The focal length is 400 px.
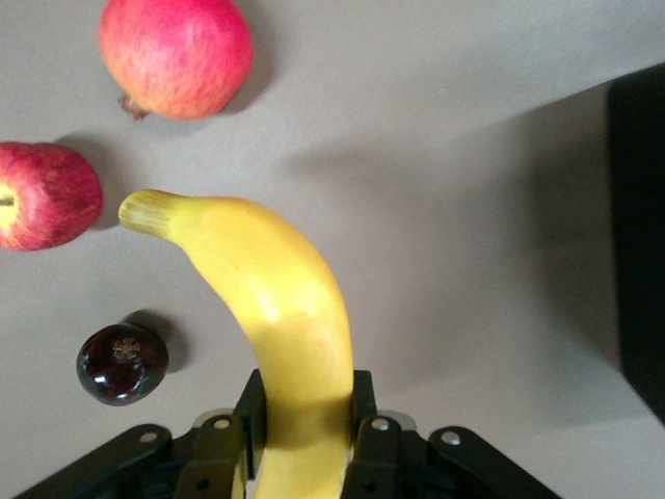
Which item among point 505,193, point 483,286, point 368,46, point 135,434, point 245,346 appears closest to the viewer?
point 135,434

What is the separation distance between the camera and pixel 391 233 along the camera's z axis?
0.952 feet

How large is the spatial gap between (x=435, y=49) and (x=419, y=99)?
31 millimetres

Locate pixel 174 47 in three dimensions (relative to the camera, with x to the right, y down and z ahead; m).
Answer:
(-0.080, -0.102, 0.198)

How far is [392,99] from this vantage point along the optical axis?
0.263m

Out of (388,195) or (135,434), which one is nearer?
(135,434)

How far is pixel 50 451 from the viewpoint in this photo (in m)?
0.382

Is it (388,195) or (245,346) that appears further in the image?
(245,346)

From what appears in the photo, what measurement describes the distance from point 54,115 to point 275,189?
0.544ft

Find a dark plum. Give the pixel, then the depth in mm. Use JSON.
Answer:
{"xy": [124, 363], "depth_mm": 285}

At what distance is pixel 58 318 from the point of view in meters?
0.335

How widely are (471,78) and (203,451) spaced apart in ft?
0.833

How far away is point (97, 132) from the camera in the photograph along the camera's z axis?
28.5 centimetres

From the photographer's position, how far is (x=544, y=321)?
0.993 ft

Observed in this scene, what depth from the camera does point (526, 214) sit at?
0.916 ft

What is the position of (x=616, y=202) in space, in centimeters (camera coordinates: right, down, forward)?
(18.7, -3.4, 26.6)

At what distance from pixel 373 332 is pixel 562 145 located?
0.613 feet

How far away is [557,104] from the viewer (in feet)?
0.842
